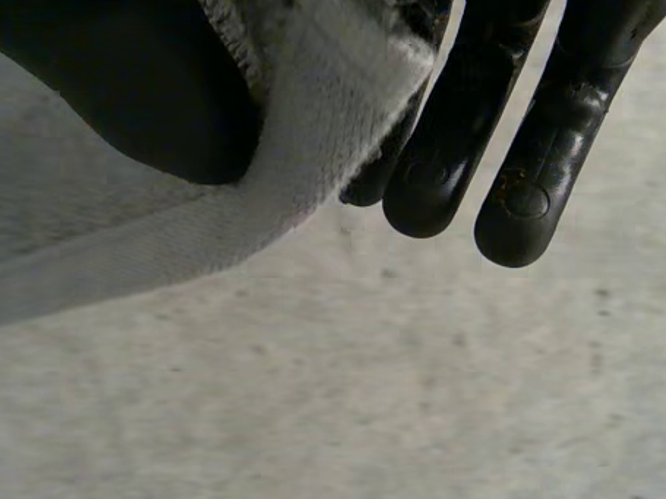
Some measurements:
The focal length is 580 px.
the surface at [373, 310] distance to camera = 23 in
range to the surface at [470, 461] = 24 in
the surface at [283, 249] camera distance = 22 in
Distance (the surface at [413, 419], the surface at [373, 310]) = 5 in
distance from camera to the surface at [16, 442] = 20 in
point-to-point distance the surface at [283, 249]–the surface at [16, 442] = 12 in
